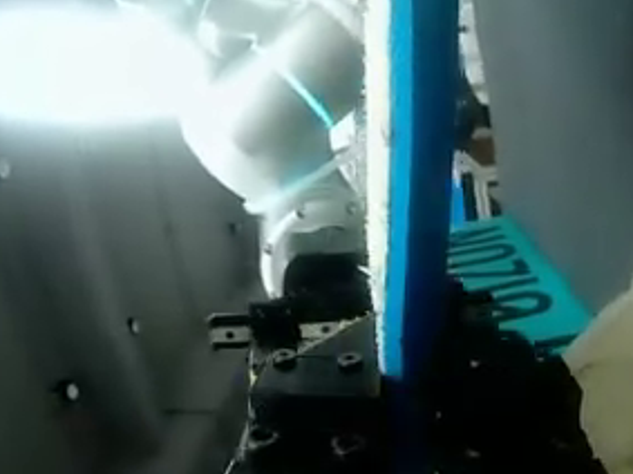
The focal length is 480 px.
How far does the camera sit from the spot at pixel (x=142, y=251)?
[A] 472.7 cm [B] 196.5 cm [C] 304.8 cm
[C] 304.8 cm

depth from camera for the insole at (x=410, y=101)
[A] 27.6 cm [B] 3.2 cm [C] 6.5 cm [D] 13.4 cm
[C] 6.5 cm

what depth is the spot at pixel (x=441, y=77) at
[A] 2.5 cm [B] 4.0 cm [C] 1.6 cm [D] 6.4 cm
[D] 6.4 cm

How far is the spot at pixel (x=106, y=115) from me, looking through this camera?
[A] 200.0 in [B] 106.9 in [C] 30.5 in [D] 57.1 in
[B] 106.9 in

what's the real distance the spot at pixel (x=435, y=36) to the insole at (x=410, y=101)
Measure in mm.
10 mm

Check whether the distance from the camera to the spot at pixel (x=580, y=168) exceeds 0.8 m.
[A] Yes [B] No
[B] No

